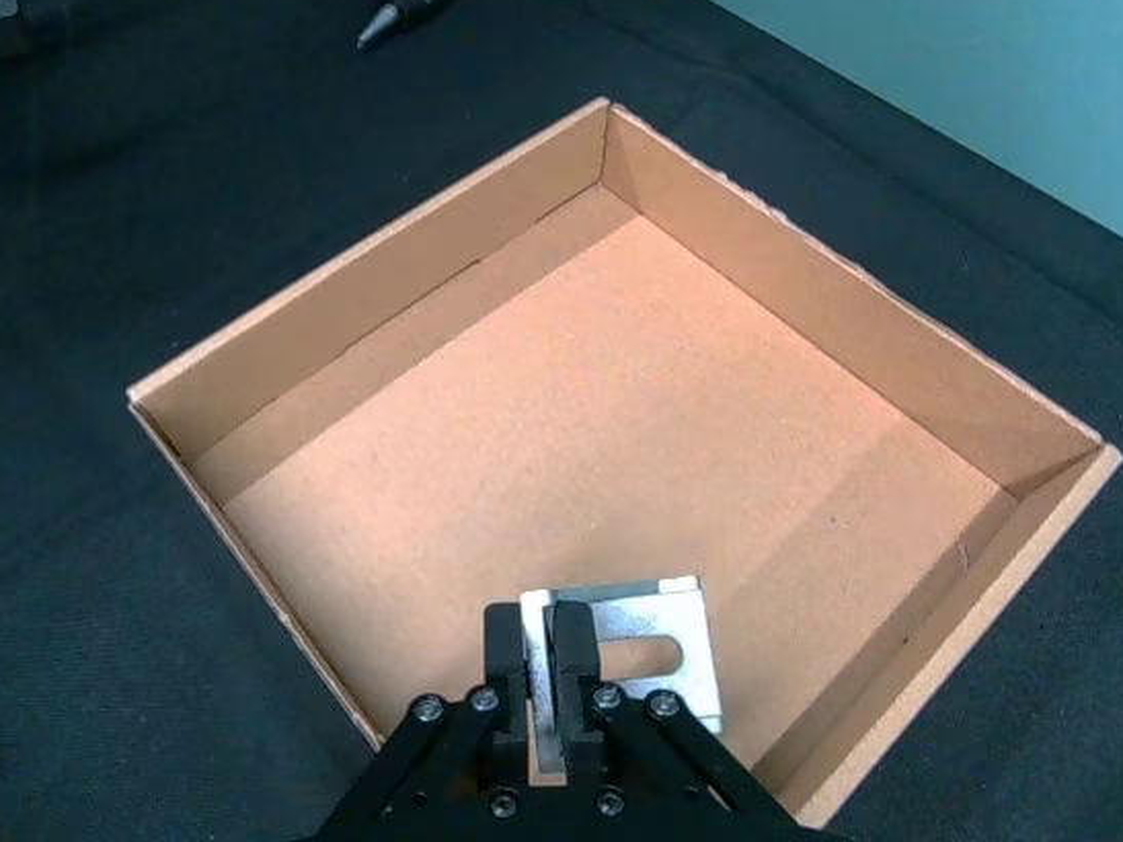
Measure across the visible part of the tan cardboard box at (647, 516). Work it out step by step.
Physical size: about 20.1 cm
Edge pixels: (333, 261), (904, 724)
Size in the image = sqrt((904 - 333)^2 + (724 - 261)^2) = 735 px
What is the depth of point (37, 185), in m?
0.341
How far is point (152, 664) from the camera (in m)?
0.232
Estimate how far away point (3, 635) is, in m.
0.237
